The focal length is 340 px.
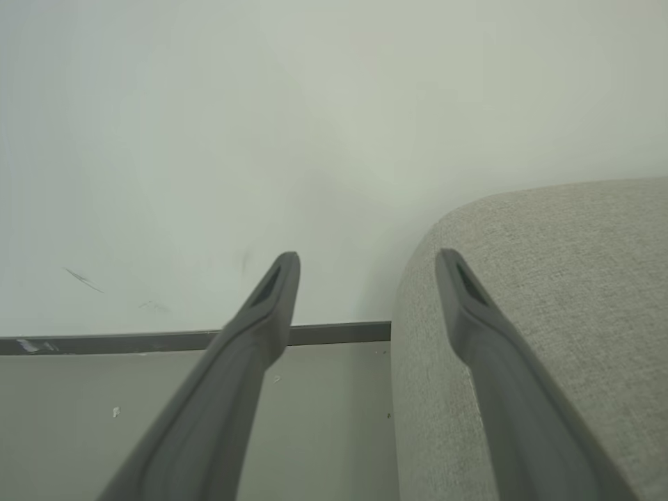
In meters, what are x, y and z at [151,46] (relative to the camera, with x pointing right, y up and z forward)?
(-0.167, 0.187, 0.316)

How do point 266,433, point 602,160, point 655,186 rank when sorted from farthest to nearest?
1. point 266,433
2. point 602,160
3. point 655,186

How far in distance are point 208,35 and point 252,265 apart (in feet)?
0.897

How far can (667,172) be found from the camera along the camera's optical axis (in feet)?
1.154

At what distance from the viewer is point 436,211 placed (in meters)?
0.406

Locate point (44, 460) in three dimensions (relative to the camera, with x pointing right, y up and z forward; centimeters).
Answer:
(-40.3, -29.4, 47.8)

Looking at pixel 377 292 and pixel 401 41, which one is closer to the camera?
pixel 401 41

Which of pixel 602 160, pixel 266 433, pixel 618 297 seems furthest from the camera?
pixel 266 433

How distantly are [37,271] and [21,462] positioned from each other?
26.9 centimetres

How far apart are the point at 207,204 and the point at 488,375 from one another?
0.402 m

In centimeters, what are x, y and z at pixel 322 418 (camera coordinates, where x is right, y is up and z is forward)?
(-1.5, -23.4, 48.0)

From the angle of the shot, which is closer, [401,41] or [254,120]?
[401,41]

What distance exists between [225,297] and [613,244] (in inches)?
18.53

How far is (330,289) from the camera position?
19.78 inches

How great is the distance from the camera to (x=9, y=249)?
48.4 cm

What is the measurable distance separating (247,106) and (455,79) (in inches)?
7.97

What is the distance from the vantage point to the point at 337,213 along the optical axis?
418mm

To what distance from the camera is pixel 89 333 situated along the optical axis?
60.0 cm

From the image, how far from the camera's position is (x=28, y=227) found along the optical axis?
0.458 meters

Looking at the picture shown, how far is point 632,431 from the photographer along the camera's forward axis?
0.382ft

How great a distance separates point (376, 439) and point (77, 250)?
478 millimetres

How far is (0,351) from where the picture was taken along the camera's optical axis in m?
0.637
